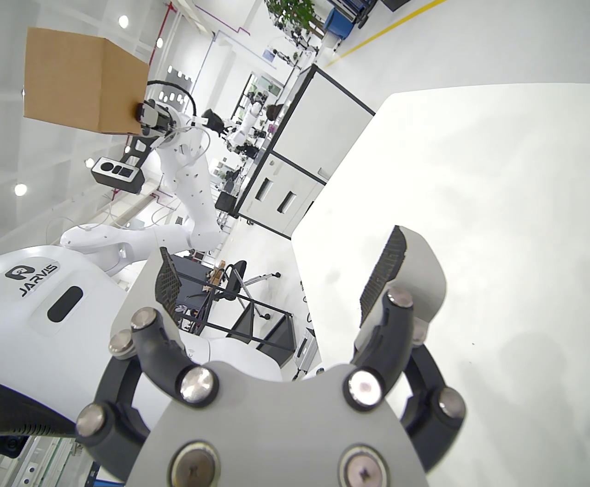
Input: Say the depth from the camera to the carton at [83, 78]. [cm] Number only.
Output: 18.1
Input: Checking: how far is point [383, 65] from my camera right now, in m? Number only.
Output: 2.011
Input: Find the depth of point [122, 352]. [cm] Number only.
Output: 7.3
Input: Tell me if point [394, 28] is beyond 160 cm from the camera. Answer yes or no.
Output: yes
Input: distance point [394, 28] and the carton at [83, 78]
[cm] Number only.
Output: 311.2
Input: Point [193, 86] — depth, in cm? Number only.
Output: 608.5
